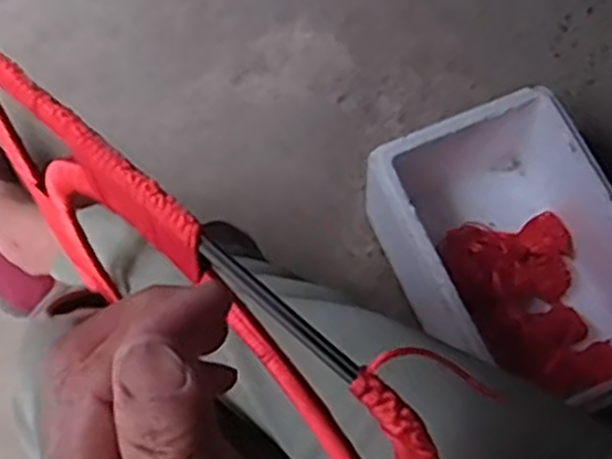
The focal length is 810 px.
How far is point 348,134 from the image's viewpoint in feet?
3.36

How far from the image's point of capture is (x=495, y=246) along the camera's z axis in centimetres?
88.3

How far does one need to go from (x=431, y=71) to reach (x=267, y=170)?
0.862 ft

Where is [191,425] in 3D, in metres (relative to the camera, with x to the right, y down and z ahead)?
(-0.027, 0.048, 0.195)

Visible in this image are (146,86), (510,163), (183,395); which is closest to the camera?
(183,395)

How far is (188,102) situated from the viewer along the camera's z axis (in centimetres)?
106.4

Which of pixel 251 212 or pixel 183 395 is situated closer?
pixel 183 395

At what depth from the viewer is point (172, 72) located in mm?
1071

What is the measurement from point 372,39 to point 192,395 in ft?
3.06

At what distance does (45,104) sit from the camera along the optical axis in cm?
35.3

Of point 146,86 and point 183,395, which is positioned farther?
point 146,86

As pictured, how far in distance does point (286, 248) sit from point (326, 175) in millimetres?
104

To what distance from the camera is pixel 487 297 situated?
842 millimetres

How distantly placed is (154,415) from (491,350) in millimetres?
617

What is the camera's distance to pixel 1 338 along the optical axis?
873 millimetres

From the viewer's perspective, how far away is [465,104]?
103.0 cm

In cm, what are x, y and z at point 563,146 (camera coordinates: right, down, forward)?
(27.7, -8.9, 85.5)

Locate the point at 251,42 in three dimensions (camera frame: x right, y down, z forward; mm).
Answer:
(-71, -249, 1098)

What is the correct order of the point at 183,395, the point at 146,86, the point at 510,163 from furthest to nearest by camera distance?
the point at 146,86 → the point at 510,163 → the point at 183,395

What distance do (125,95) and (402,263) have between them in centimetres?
45.0

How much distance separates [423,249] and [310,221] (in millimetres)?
232

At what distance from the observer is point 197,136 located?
1.05m
